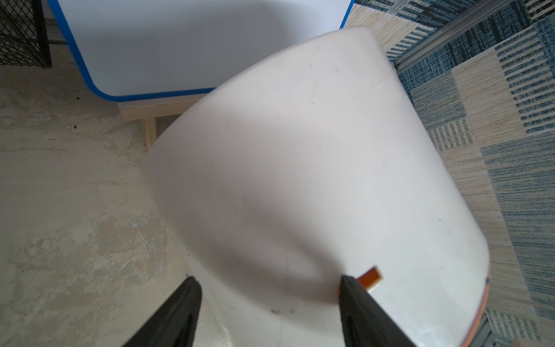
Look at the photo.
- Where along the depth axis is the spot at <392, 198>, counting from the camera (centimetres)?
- 10.6 centimetres
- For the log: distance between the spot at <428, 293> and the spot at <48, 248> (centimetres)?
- 33.4 centimetres
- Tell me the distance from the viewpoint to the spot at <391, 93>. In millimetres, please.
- 122 millimetres
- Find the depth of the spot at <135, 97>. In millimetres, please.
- 204 millimetres
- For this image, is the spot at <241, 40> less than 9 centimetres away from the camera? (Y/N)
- N
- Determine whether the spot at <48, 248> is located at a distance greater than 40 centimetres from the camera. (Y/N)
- N
